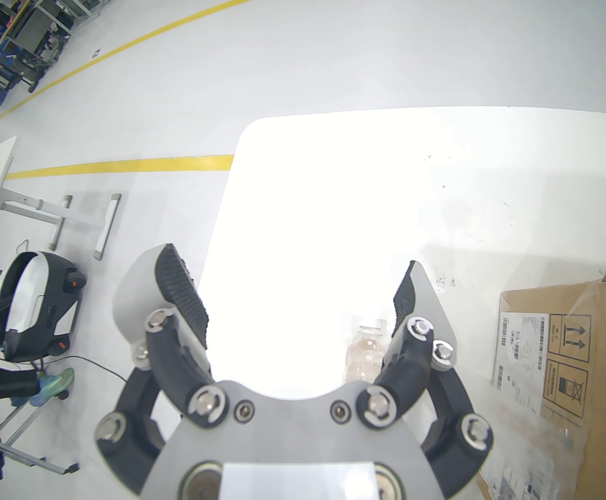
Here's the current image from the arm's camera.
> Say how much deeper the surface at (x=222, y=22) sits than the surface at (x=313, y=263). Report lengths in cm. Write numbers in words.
One hundred twenty-five centimetres.
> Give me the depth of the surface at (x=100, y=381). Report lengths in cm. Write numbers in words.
One hundred twenty-seven centimetres.
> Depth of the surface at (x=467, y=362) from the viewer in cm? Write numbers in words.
Twenty-seven centimetres.
